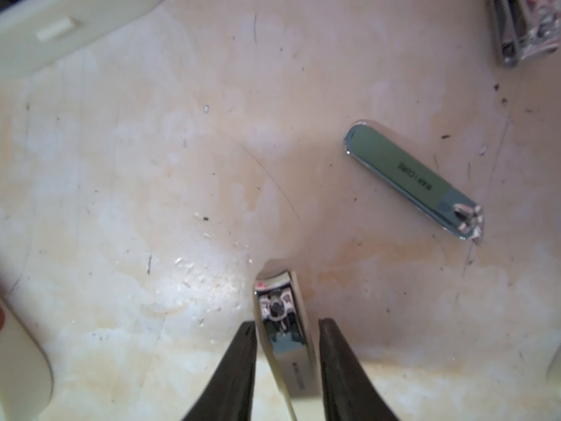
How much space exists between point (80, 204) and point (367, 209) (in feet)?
0.404

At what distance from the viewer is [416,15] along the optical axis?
0.085 metres

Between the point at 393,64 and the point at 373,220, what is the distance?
0.185 ft

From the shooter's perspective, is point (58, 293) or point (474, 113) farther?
point (58, 293)

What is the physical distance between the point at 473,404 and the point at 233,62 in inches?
6.77

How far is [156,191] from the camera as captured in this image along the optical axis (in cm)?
10.1

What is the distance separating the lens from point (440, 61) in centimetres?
8.7

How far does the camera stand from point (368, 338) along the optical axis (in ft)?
0.345

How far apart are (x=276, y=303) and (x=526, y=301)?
0.343 feet

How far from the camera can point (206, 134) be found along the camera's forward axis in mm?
96

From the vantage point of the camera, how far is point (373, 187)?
0.095 m

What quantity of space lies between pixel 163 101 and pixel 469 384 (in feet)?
0.570

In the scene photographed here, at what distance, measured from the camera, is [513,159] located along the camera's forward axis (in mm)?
90

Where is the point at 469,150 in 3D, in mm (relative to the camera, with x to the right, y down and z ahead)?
(74, -22, 91)

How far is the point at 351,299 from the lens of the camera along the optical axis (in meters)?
0.103

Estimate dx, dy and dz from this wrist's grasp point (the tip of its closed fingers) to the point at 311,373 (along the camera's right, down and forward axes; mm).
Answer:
(11, 13, 2)

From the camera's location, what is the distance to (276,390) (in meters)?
0.113

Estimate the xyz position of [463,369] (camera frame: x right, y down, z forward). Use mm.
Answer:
(81, 66, 104)

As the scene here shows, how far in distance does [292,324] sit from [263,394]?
47 mm

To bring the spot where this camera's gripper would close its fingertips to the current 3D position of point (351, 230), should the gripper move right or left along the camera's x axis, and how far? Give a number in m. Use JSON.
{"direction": "right", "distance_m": 0.028}

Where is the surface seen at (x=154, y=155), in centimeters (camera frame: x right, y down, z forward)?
(-5.2, -2.1, 9.8)

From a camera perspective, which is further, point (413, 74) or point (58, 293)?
point (58, 293)

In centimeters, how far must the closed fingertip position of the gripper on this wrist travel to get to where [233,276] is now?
3.3

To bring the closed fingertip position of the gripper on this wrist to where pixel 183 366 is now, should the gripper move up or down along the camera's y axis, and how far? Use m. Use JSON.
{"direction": "down", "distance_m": 0.019}

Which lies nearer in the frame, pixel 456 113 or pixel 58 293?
pixel 456 113
